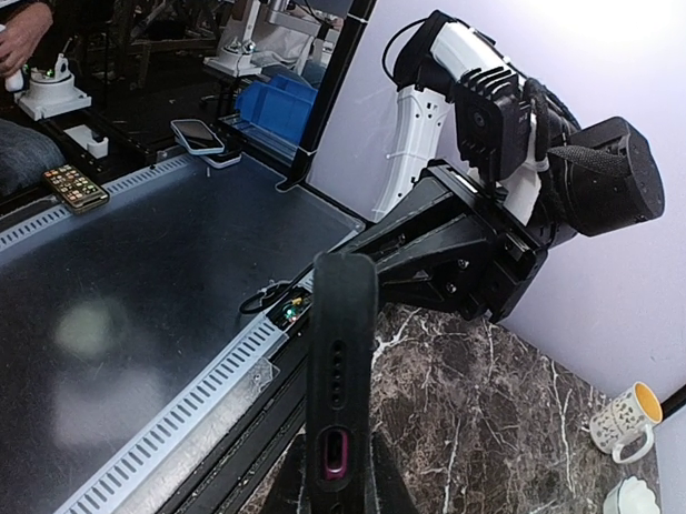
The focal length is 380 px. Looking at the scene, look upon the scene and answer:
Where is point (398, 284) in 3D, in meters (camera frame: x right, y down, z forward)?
(0.031, 0.016, 0.212)

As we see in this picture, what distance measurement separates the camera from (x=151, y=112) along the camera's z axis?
2305 mm

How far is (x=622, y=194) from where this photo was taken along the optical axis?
0.184 m

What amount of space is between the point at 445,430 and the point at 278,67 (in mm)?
1288

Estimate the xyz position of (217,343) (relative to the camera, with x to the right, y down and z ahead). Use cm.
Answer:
(-15.3, 10.6, 43.9)

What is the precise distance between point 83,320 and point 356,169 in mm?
551

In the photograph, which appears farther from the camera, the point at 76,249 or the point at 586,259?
the point at 586,259

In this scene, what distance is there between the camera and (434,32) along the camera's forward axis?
1.297 ft

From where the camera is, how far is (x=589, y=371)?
69.3 centimetres

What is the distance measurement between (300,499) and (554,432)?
24.75 inches

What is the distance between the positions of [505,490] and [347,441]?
49.4 cm

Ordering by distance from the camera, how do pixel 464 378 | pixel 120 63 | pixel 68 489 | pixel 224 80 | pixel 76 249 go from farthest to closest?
pixel 120 63, pixel 224 80, pixel 464 378, pixel 76 249, pixel 68 489

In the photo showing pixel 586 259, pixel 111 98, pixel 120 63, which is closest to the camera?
pixel 586 259

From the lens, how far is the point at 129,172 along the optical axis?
0.612m

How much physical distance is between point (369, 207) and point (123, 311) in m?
0.510

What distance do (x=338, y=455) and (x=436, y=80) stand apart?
0.486m

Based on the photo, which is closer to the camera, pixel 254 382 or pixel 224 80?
pixel 254 382

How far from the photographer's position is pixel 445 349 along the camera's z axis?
0.584 metres

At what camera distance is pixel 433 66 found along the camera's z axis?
1.437 ft

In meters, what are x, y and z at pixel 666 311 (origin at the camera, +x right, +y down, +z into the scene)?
(0.646, 0.108, 0.566)

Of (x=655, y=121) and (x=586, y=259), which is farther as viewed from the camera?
(x=586, y=259)

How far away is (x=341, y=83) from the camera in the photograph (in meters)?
0.658

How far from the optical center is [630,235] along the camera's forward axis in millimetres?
549
